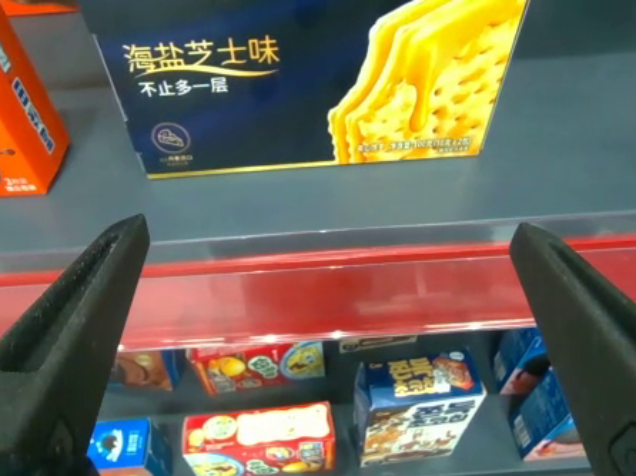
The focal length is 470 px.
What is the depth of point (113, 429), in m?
0.52
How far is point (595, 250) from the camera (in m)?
0.23
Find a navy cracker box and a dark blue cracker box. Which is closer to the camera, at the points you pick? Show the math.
Navy cracker box: at (278, 84), depth ≈ 24.0 cm
Dark blue cracker box: at (129, 453), depth ≈ 50.5 cm
Comparison: 24.0 < 50.5
Closer: navy cracker box
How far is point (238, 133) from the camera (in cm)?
26.1
